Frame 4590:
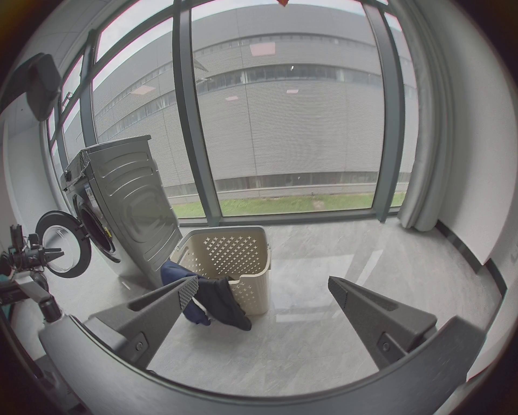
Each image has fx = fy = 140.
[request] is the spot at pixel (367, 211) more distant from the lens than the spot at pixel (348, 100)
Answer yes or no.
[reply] Yes.
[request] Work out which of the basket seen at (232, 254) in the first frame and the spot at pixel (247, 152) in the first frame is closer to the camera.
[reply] basket seen at (232, 254) in the first frame
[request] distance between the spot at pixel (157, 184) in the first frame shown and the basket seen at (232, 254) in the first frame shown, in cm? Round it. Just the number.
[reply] 59
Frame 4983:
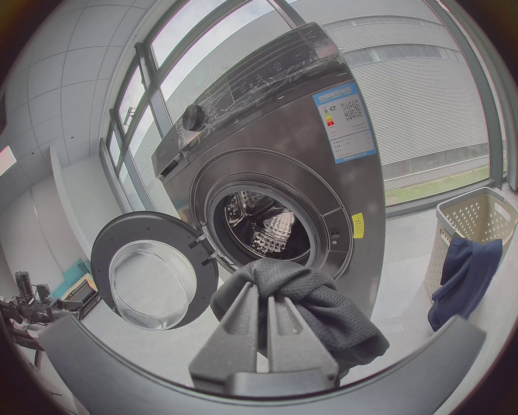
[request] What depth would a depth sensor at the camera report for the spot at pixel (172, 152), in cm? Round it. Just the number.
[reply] 33
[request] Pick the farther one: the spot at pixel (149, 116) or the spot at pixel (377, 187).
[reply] spot at pixel (149, 116)
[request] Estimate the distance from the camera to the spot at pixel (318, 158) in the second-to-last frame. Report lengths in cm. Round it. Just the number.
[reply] 98
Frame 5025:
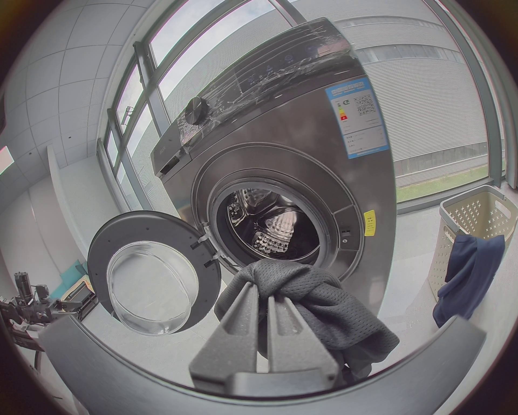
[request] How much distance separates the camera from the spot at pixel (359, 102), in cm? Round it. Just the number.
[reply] 14
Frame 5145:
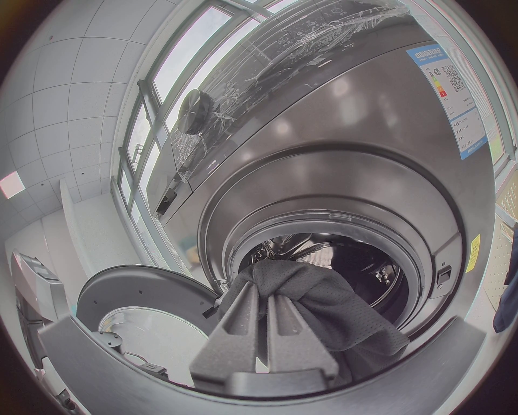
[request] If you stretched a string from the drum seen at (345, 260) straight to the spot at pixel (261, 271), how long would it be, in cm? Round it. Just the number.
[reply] 48
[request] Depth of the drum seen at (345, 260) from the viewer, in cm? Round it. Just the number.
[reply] 43
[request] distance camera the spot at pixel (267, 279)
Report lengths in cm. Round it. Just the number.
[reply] 8
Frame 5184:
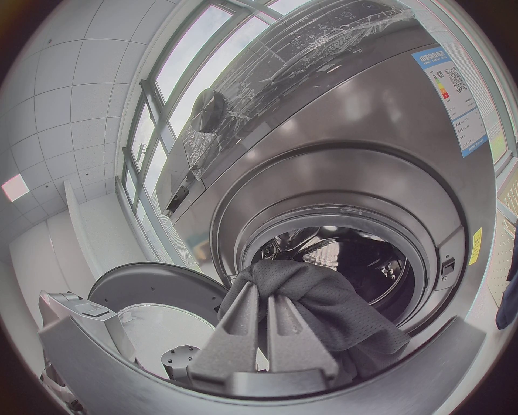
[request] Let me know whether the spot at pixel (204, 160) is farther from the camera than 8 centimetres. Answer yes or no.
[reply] Yes.
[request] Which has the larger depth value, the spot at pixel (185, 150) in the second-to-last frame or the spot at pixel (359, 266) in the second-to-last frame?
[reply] spot at pixel (359, 266) in the second-to-last frame
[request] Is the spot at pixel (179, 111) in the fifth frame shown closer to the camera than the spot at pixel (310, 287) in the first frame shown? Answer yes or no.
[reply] No.
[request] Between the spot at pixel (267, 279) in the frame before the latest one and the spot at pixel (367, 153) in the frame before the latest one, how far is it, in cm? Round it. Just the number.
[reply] 13
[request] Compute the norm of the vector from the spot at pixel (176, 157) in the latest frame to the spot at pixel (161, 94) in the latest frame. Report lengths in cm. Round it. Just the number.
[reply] 197
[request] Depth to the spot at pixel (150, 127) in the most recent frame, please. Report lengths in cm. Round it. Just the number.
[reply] 140
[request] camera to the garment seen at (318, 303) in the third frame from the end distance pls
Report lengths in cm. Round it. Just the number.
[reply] 7
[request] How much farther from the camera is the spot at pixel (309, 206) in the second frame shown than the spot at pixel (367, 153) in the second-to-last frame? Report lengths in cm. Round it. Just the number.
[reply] 16
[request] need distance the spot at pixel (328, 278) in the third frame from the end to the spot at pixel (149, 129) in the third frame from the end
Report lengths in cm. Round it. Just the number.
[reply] 219
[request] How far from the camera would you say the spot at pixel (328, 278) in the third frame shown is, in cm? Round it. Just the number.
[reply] 8
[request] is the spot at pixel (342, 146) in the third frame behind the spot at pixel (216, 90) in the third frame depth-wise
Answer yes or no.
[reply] No.
